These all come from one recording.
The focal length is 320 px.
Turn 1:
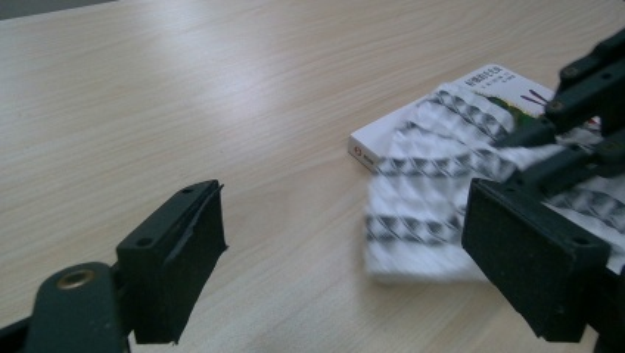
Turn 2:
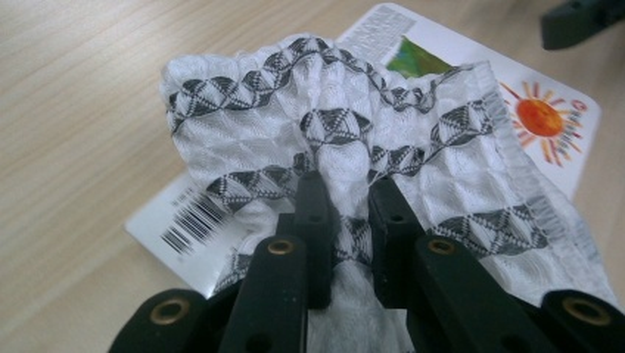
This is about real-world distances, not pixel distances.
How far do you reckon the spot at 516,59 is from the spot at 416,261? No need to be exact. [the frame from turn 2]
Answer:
around 178 mm
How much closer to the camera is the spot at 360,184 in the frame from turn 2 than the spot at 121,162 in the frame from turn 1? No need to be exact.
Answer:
117 mm
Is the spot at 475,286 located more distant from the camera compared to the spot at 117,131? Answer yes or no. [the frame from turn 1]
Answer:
no
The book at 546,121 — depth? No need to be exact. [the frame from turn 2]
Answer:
around 153 mm
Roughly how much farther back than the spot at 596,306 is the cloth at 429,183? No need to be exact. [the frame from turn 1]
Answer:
around 95 mm
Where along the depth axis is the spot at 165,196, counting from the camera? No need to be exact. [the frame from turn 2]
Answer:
around 121 mm
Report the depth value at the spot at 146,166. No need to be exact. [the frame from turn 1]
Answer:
around 205 mm
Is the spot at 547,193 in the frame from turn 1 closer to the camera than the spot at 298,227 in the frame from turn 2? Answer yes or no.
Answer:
no
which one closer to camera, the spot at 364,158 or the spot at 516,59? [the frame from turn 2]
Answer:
the spot at 364,158
